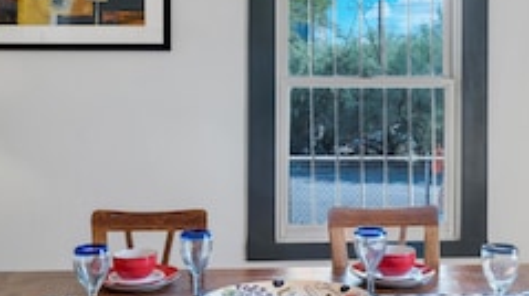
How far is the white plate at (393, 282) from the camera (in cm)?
217.2
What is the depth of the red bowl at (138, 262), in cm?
221.1
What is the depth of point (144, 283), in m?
2.19
